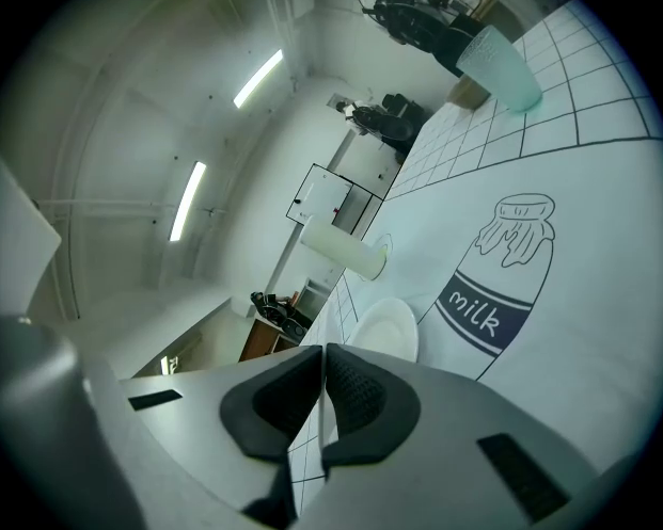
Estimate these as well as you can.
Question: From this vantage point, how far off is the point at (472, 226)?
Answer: 5.7 in

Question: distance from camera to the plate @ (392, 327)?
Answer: 7.4 in

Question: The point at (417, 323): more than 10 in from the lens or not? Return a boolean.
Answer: false

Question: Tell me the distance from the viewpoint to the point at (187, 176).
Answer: 75.9 in

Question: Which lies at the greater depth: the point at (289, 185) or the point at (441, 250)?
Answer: the point at (289, 185)

